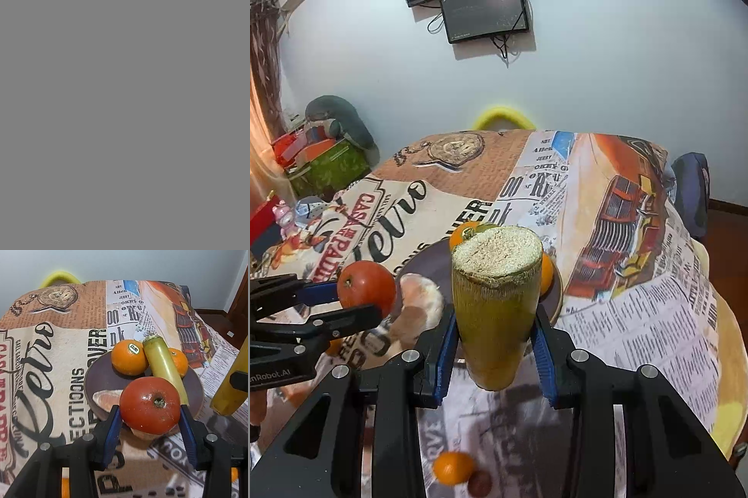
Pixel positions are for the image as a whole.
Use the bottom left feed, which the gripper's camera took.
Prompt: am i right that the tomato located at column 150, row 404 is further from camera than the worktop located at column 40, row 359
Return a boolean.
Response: False

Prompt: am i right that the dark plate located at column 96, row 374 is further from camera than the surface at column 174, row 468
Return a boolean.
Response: True

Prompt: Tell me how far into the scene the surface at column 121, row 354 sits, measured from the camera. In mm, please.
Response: 235

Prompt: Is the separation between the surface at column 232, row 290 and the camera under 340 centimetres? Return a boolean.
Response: True

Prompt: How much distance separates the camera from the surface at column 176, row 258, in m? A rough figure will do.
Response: 1.02

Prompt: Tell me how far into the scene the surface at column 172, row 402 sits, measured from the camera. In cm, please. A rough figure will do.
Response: 10

